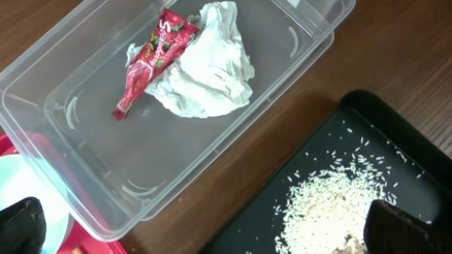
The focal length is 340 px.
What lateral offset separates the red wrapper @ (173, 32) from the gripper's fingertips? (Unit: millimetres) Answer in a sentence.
I need to move sideways to line up with the red wrapper, and the move is 37 mm left.
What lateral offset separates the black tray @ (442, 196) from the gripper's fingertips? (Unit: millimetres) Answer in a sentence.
I need to move sideways to line up with the black tray, and the move is 258 mm right.
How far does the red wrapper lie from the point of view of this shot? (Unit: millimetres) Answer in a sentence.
In camera coordinates, the red wrapper has a depth of 380 mm.
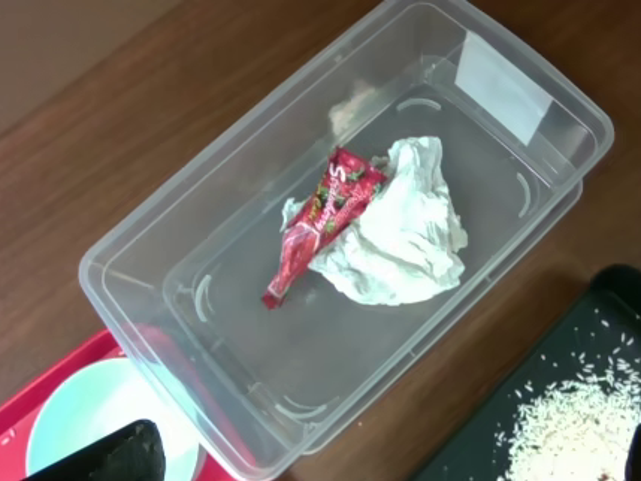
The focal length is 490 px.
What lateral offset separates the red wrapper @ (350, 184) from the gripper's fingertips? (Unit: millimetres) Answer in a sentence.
I need to move sideways to line up with the red wrapper, and the move is 37 mm left.
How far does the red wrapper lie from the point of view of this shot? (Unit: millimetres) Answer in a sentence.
In camera coordinates, the red wrapper has a depth of 380 mm.
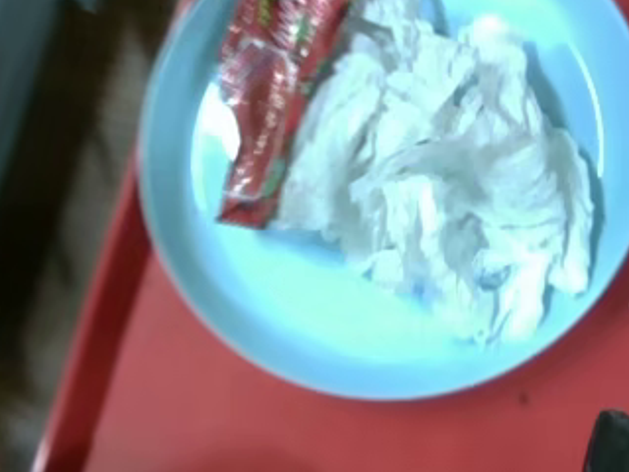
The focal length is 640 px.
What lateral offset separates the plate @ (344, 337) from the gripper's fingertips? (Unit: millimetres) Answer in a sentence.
I need to move sideways to line up with the plate @ (344, 337), and the move is 25 mm right.
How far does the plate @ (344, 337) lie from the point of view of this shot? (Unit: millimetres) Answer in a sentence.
In camera coordinates, the plate @ (344, 337) has a depth of 246 mm.
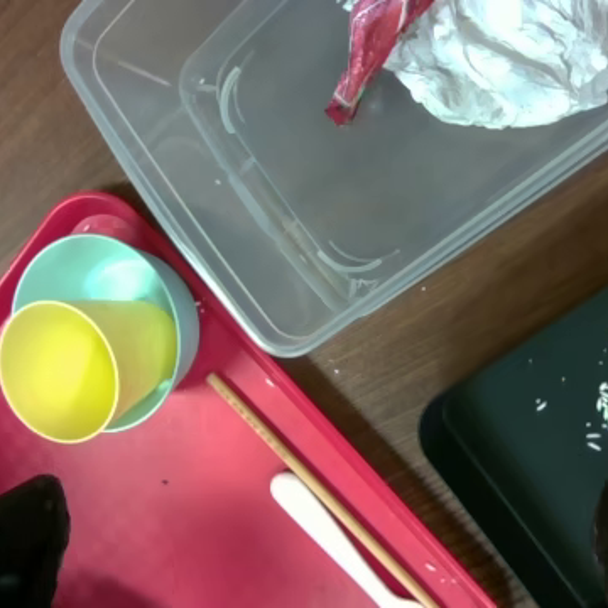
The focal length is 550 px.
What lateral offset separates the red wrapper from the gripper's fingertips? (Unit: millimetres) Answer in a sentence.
I need to move sideways to line up with the red wrapper, and the move is 20 mm right.
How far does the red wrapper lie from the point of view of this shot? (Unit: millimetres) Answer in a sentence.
In camera coordinates, the red wrapper has a depth of 287 mm.
